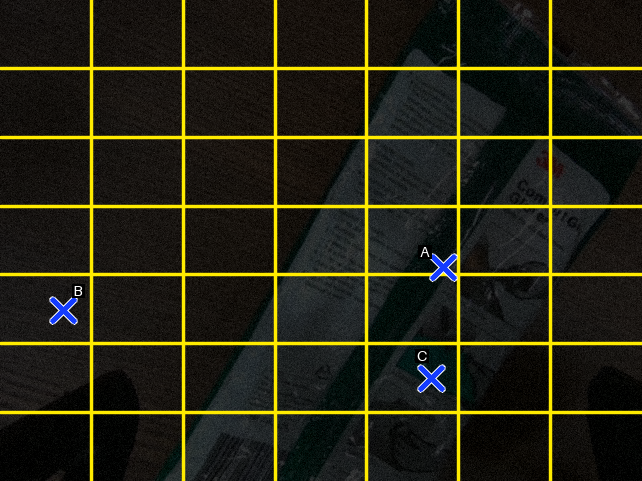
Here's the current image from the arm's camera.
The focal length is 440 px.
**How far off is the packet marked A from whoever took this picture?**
204 millimetres

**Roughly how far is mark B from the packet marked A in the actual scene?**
174 millimetres

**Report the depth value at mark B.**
205 millimetres

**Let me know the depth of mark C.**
213 millimetres

